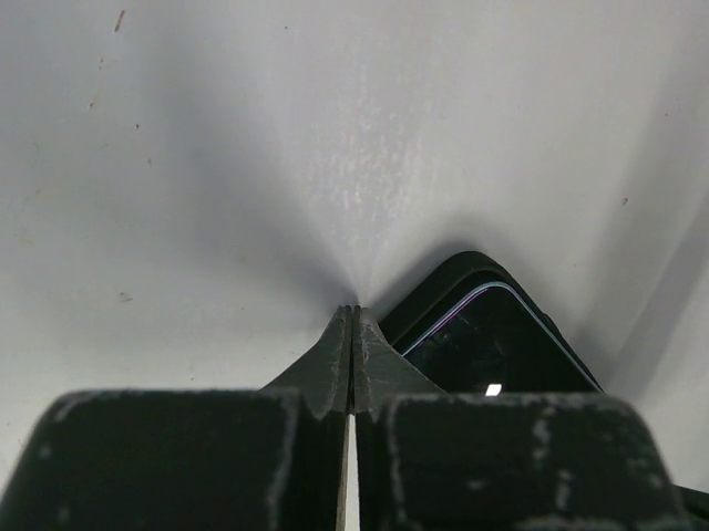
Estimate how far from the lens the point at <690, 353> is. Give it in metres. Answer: 0.23
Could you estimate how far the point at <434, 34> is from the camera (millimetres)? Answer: 118
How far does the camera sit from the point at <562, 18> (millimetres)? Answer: 126
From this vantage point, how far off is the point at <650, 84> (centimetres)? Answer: 15
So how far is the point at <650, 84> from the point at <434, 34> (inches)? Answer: 3
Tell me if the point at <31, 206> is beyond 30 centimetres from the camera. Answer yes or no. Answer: No.
